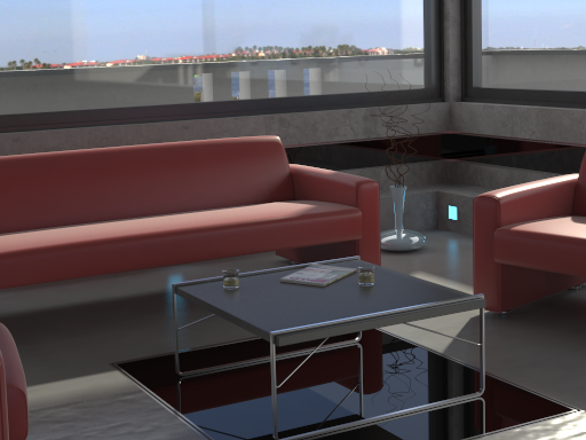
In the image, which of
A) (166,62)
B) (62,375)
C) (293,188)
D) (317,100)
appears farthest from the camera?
(317,100)

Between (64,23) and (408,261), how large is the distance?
9.38 feet

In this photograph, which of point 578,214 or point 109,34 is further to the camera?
point 109,34

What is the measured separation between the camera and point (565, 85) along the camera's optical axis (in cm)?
754

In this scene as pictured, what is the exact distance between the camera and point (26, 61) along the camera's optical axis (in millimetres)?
6747

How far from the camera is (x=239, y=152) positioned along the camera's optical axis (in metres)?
6.60

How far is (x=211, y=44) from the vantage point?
7.42 meters

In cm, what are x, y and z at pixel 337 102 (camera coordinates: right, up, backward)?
(35, 93, -798)

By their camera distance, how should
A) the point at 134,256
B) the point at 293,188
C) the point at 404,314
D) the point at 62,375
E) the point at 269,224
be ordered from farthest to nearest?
the point at 293,188 → the point at 269,224 → the point at 134,256 → the point at 62,375 → the point at 404,314

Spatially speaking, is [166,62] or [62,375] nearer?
[62,375]

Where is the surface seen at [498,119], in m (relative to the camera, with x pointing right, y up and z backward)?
(1.59, 0.78, -7.95)

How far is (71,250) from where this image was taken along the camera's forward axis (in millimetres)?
5179

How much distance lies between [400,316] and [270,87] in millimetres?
3934

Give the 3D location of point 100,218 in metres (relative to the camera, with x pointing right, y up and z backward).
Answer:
(-1.16, 0.01, -6.07)

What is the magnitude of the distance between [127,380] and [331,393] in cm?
94

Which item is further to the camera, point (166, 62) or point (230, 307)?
point (166, 62)

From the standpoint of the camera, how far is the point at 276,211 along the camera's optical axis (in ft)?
19.6

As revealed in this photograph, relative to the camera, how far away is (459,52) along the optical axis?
8.39 m

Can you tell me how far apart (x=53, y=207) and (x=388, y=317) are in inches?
103

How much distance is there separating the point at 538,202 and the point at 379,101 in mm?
2736

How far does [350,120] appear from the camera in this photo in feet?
26.1

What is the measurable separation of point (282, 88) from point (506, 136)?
177 centimetres

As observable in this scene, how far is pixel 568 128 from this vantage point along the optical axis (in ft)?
24.0
